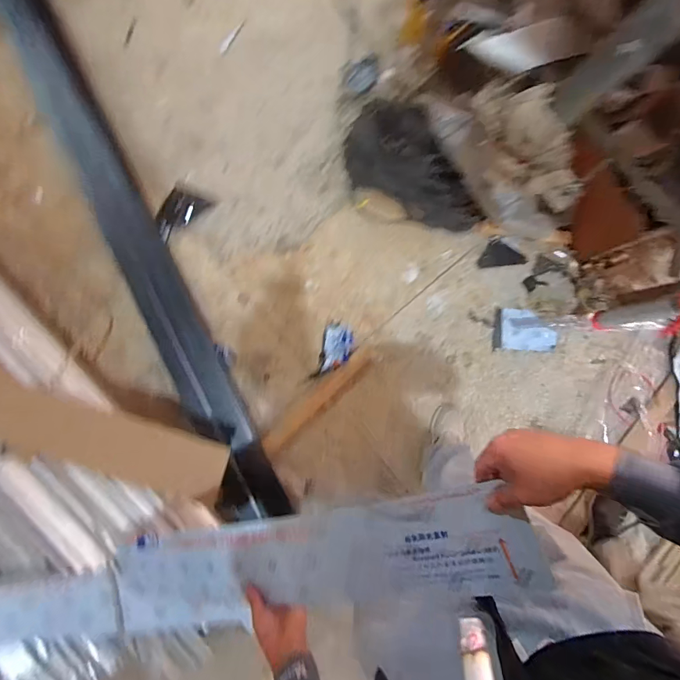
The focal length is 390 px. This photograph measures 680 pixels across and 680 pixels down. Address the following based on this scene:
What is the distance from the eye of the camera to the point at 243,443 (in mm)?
1216

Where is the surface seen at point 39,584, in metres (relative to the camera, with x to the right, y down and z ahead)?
(-0.785, 0.639, 1.046)

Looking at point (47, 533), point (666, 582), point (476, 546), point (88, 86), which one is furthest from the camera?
point (666, 582)

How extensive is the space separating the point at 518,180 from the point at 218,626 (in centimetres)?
149.6

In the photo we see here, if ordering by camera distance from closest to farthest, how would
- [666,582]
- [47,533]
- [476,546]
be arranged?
[476,546]
[47,533]
[666,582]

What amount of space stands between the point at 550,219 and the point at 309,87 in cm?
104.4

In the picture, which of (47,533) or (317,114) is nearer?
(47,533)

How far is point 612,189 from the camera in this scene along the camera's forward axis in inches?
53.63

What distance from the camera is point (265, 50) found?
147.4 cm

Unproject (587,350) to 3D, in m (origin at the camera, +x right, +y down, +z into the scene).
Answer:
(0.968, 0.042, 1.524)

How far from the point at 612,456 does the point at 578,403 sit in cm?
125.9

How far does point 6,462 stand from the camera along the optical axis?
1.019 meters

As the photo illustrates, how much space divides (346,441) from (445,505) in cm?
89.1

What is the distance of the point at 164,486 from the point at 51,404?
1.580 feet

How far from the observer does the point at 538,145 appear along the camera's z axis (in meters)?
0.865

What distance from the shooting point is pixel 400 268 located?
4.783 feet

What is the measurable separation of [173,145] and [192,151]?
65 mm

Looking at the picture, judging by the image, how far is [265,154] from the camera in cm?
145.6

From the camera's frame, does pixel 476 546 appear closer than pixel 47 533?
Yes

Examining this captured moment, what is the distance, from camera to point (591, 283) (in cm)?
147.6

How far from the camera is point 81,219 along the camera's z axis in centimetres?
135.2

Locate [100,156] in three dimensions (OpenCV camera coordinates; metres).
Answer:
(-0.790, -0.604, 1.291)

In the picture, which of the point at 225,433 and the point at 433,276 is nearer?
the point at 225,433
